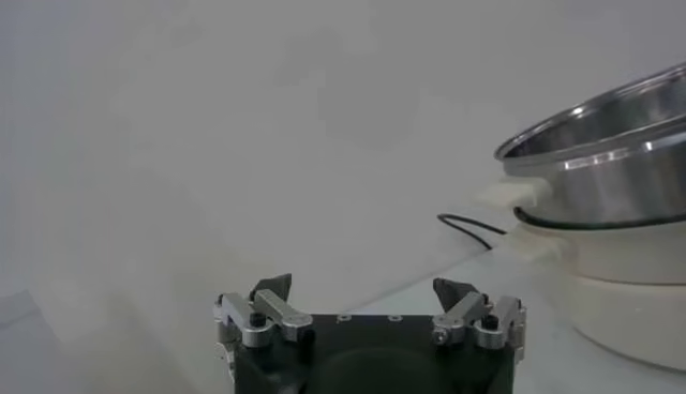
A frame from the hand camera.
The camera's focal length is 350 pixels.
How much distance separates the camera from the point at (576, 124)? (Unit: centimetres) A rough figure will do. Approximately 46 cm.
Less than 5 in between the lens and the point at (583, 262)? No.
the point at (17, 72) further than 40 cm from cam Yes.
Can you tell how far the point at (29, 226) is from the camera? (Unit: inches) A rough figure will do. Approximately 24 in.
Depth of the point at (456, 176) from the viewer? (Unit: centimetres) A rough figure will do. Approximately 67 cm.
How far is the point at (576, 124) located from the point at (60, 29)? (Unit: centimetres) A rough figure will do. Approximately 80 cm.
